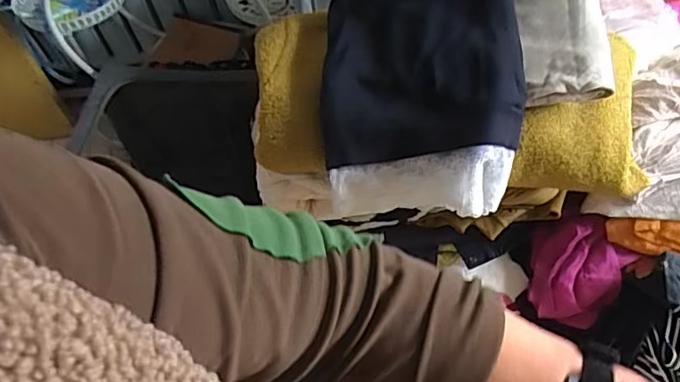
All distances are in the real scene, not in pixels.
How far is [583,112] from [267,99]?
0.440 meters

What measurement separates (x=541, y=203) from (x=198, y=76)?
917 millimetres

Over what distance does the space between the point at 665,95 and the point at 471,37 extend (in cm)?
43.7

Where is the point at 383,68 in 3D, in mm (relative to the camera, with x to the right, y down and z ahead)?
(63, -163, 754)

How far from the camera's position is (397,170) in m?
0.734

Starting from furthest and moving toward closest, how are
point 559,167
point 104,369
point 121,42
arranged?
point 121,42
point 559,167
point 104,369

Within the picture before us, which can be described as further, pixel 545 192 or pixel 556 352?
pixel 545 192

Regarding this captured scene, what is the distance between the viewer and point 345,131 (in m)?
0.731

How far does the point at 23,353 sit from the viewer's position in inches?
6.44

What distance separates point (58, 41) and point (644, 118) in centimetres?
133.4

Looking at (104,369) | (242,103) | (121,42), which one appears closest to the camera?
(104,369)

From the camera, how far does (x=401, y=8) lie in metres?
0.795

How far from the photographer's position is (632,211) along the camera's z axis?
867mm

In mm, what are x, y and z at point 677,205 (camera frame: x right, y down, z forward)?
(552, 23, 838)

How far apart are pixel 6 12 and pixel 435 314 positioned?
149.9 centimetres

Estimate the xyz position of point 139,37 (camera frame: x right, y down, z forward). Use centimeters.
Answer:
(-56.9, -44.7, 178.2)

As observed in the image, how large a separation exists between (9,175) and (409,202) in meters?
0.618

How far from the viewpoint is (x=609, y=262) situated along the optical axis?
0.873m

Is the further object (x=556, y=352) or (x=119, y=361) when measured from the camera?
(x=556, y=352)

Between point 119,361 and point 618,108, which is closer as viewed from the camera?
point 119,361

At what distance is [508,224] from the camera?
0.934m

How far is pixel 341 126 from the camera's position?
73.1cm

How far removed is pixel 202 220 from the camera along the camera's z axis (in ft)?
0.868
